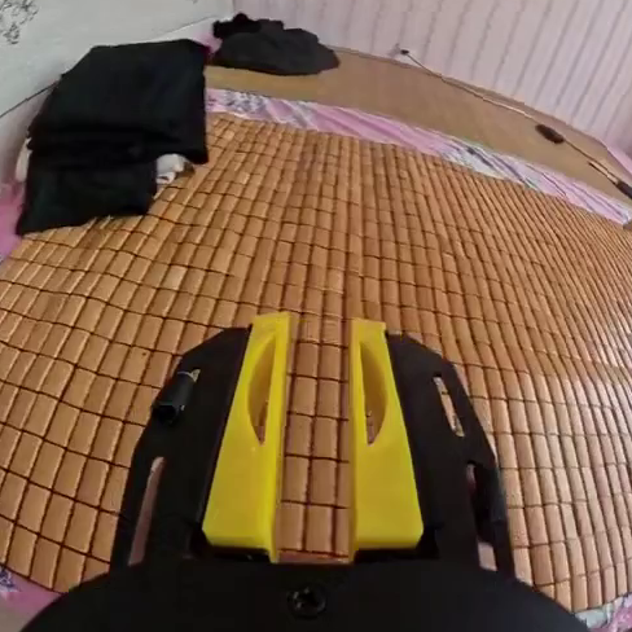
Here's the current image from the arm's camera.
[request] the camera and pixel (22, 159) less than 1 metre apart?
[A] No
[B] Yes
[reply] [B] Yes
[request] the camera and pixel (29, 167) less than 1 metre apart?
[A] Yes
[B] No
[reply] [A] Yes
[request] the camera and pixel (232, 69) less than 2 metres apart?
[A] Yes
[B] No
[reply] [A] Yes
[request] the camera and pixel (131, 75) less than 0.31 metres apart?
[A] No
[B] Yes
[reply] [A] No
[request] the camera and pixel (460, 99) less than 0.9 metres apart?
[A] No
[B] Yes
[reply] [A] No
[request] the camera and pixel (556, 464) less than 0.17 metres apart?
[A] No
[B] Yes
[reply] [A] No
